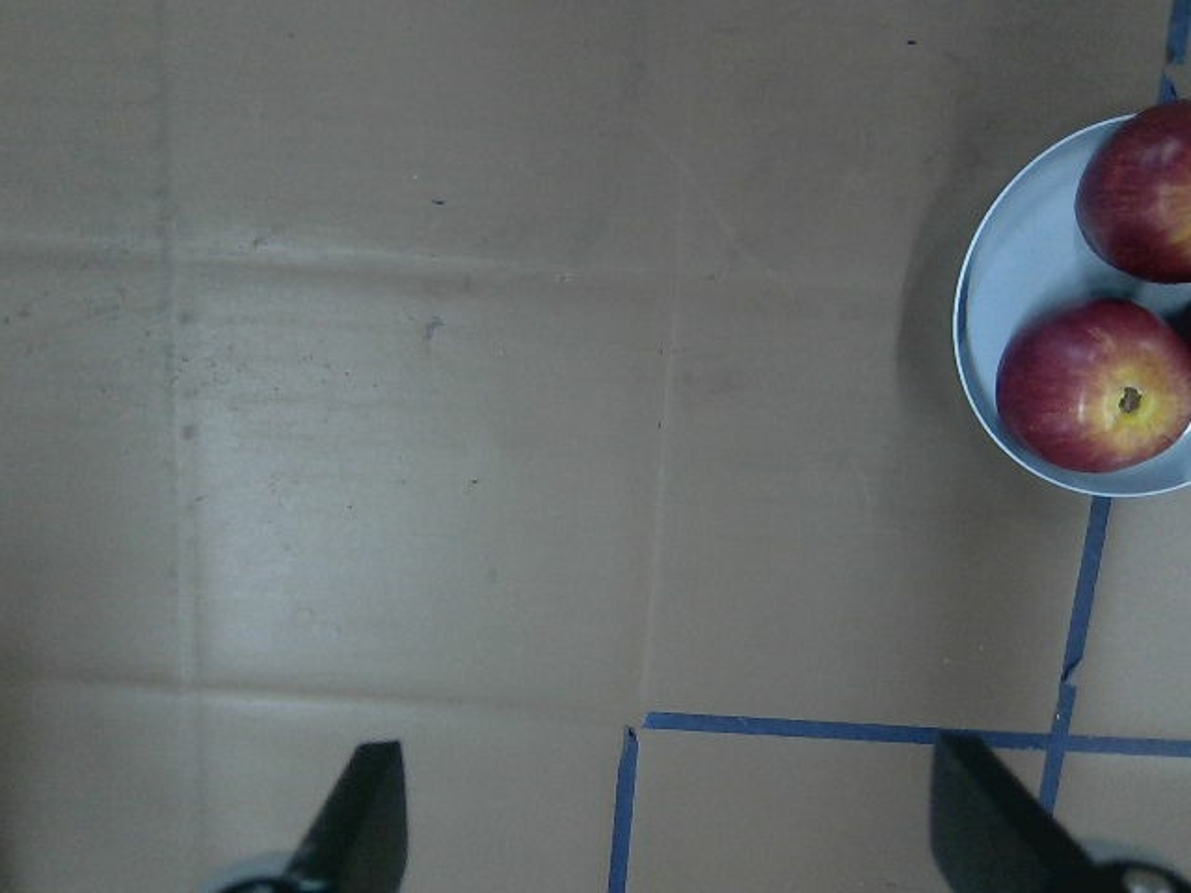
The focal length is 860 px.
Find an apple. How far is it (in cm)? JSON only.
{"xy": [1093, 376], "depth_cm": 37.4}
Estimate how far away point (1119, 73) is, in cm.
41.5
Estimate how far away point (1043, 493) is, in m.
0.45
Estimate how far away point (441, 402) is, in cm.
44.5
